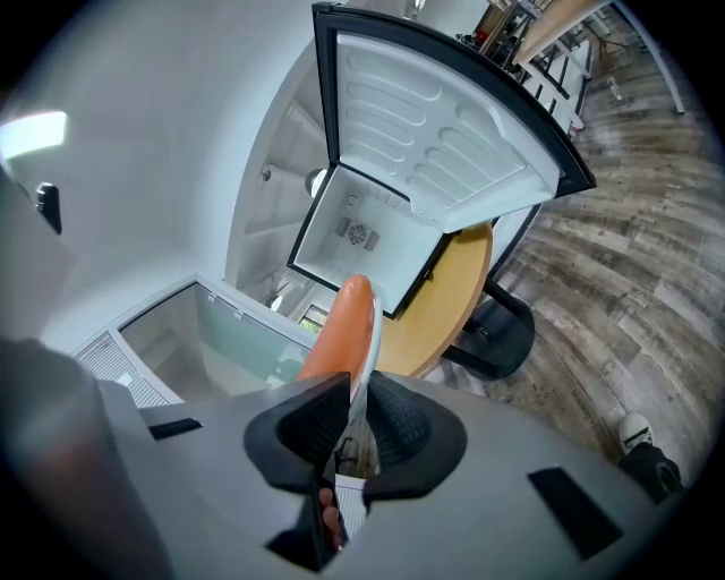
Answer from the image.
Report the depth value at the desk at pixel column 453, row 298. 16.2 inches
Measure how much further back the surface at column 228, row 368 is relative to the orange food at pixel column 337, row 332. 59.5 inches
Looking at this photo, what's the depth of the fridge at pixel column 364, row 245? 30.1 inches
Farther one, the surface at column 424, row 148 or the surface at column 417, row 249? The surface at column 417, row 249
What is the distance between the camera and the surface at column 323, row 387? 3.2 inches
what depth is the surface at column 307, row 261 at 26.3 inches
How far away from the viewer does the surface at column 223, row 309 sit? 53.4 inches
Can you measure the fridge at pixel column 364, row 245 to the orange food at pixel column 337, row 332? 26.8 inches
